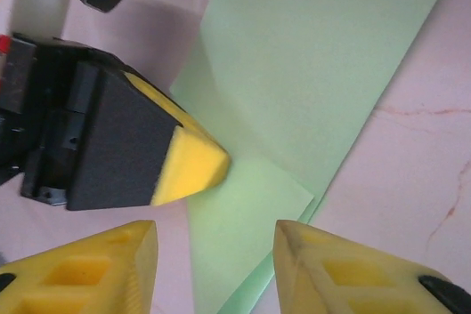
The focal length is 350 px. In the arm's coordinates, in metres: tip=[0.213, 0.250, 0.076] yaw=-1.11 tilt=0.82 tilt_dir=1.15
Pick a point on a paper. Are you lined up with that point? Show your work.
Paper: at (320, 5)
Where the gripper would land if lowered vertically: (302, 210)
Gap right in the picture ~ 0.011 m
Gap up in the picture ~ 0.088 m
Picture right, in the arm's axes = (cos(yaw), sin(yaw)) = (cos(-1.11), sin(-1.11)) = (0.445, -0.896)
Picture up, in the arm's axes = (-sin(yaw), cos(yaw)) = (0.896, 0.445)
Move = gap right * picture right + gap up * picture up = 0.011 * (0.445, -0.896) + 0.088 * (0.896, 0.445) = (0.084, 0.029) m
Goal = tip + move = (0.213, 0.250) + (0.084, 0.029) = (0.297, 0.279) m
Distance to move = sqrt(0.084**2 + 0.029**2) = 0.089 m
Lined up (within 0.02 m)? 0.089 >= 0.02, so no
